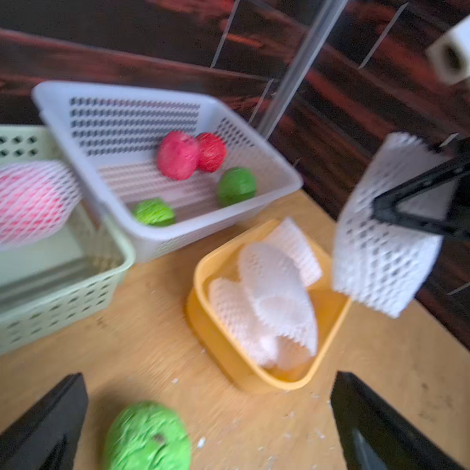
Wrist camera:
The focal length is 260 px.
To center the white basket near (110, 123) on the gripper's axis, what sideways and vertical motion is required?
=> Left 5.7 inches / up 2.1 inches.
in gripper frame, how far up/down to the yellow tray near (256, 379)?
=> Down 5.6 inches.
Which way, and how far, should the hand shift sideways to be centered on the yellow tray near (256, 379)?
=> Right 2.0 inches.
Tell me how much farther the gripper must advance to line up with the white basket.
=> 14.7 inches.
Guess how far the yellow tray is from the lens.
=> 10.1 inches.
